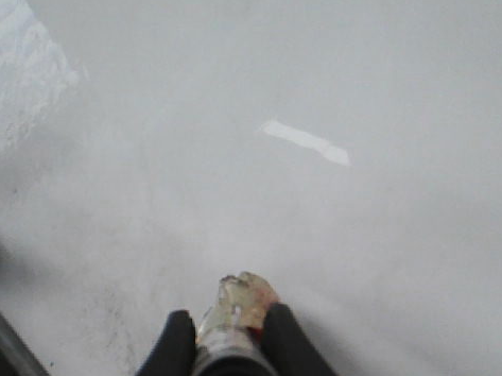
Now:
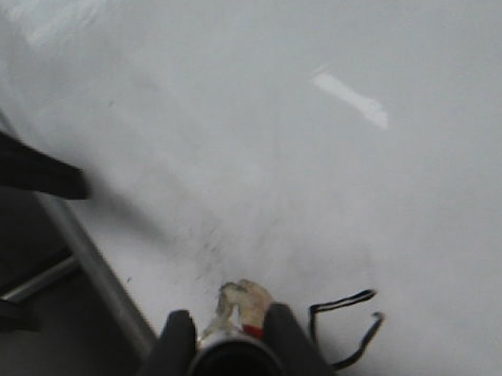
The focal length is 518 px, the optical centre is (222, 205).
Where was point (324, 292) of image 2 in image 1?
hidden
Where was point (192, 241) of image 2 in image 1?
[98, 310]
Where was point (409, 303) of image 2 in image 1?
hidden
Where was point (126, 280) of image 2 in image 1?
[49, 366]
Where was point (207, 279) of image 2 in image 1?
[116, 345]
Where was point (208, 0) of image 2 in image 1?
[71, 84]
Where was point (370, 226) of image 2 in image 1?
[236, 255]
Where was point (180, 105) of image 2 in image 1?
[67, 183]
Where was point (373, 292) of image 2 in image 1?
hidden
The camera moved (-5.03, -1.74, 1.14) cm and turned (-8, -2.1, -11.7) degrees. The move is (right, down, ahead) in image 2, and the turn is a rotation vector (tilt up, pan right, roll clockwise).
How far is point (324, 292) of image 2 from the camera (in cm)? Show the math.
Match in image 1: hidden, so can't triangulate
Estimated depth ≈ 23.9 cm
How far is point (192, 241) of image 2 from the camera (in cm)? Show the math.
Match in image 1: (98, 310)
Lens distortion: small
Without the rotation = (98, 310) rotated by (8, 2.1, 11.7) degrees = (109, 212)
Parallax in x = 109 − 192 = -83 px
Pixels from centre = 109 − 222 = -113 px
Depth = (focal length × move right − pixels from centre × move ahead) / parallax = (518 × (-5.03) − (-113) × 1.14) / (-83) = (-2605.54 − (-128.82)) / (-83) = -2476.72 / (-83) = 29.8 cm
